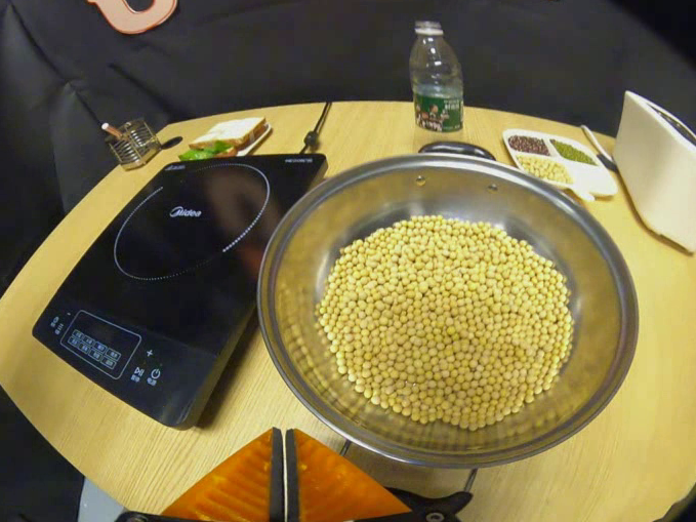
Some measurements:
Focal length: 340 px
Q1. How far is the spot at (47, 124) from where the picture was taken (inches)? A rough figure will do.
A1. about 26 in

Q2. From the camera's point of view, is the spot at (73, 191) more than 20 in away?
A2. yep

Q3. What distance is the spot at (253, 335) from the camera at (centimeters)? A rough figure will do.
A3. about 24 cm

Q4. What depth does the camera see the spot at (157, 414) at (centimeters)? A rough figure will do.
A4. about 17 cm

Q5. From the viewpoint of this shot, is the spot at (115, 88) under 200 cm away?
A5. yep

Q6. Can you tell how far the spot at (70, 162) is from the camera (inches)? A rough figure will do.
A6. about 30 in

